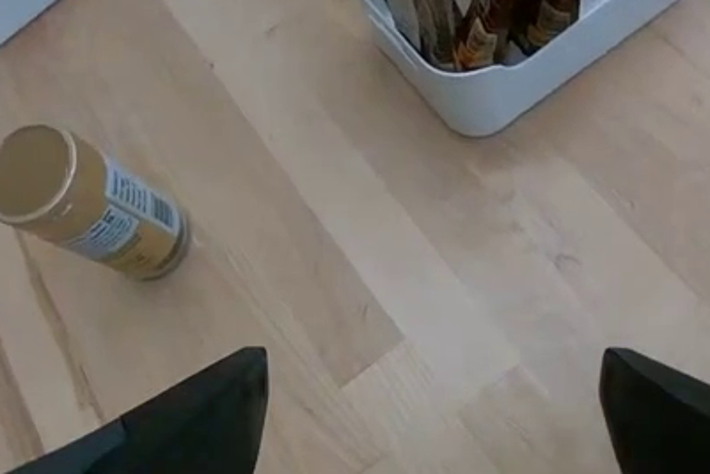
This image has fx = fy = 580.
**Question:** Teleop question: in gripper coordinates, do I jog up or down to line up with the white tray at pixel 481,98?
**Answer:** Up.

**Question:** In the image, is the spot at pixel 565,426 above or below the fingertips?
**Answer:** Below.

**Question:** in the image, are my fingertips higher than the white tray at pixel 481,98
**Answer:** No.

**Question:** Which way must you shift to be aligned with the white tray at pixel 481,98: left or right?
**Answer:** Right.

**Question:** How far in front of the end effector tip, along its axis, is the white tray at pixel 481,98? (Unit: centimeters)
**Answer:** 23.1 cm.

